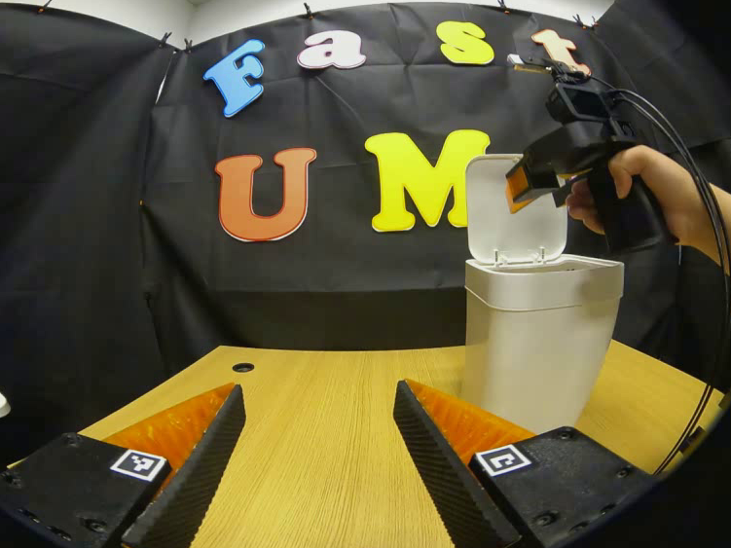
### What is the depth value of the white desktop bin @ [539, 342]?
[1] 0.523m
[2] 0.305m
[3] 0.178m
2

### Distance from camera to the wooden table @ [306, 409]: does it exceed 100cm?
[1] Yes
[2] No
2

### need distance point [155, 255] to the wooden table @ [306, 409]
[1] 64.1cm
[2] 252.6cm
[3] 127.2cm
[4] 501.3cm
1

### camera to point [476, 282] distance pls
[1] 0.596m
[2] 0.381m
2

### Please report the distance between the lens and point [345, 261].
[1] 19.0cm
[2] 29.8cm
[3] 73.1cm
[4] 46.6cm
3

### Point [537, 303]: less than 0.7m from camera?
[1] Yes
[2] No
1

